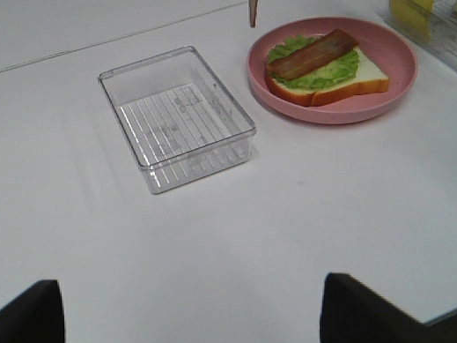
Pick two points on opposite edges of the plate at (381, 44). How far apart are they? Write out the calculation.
Actual size ~ 20.3 cm
Edges: (248, 70), (416, 70)
Apparent size = 416 - 248 = 168 px
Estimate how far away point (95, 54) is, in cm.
67.6
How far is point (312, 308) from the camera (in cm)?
37.5
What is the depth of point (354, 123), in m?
0.521
